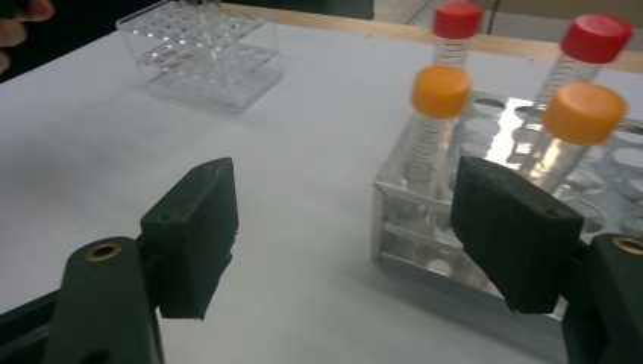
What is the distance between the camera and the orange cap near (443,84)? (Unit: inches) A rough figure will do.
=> 5 inches
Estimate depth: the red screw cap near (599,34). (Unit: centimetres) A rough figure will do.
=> 12 centimetres
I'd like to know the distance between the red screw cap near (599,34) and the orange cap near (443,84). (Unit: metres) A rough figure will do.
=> 0.06 metres
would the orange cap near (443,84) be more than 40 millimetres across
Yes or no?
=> No
